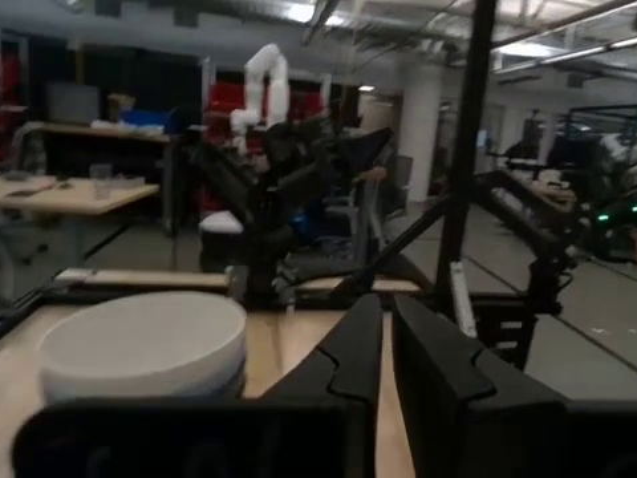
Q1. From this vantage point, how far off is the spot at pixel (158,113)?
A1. 15.4ft.

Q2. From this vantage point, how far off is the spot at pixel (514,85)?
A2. 15.7ft.

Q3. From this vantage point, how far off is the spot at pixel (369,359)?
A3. 0.2ft.

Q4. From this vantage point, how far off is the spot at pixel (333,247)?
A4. 9.8ft.

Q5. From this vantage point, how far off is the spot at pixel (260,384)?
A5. 1.9ft.

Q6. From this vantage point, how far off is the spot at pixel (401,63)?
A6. 16.6ft.

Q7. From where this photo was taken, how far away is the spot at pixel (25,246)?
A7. 12.7ft.

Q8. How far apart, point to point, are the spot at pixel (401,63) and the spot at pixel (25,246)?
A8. 14.0ft.

